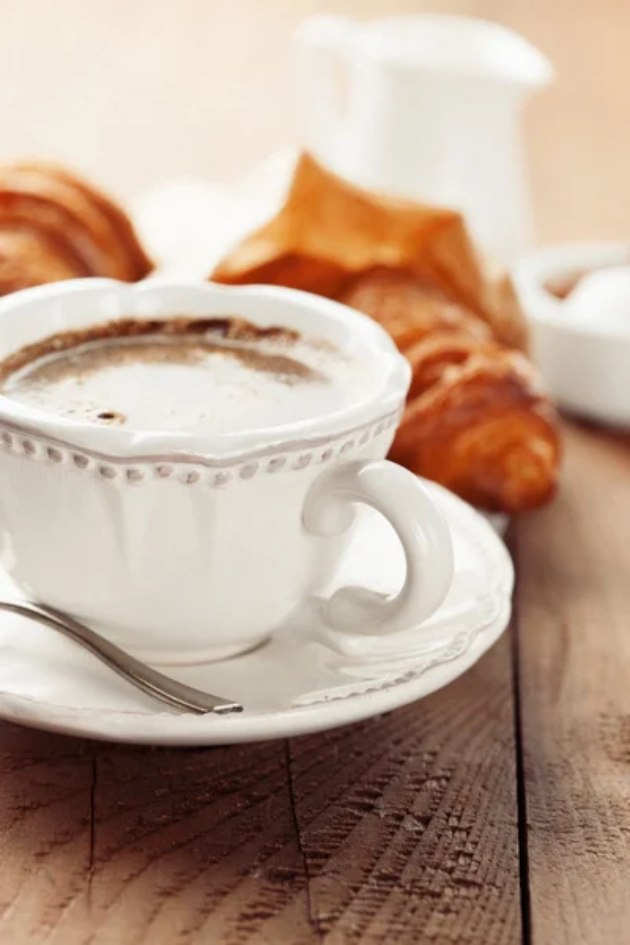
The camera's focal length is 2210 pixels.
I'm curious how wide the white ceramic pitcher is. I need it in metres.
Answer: Roughly 0.098 meters.
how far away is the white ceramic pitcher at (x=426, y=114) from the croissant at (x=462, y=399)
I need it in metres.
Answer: Close to 0.156 meters.
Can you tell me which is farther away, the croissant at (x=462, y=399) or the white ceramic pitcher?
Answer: The white ceramic pitcher, it's more distant.
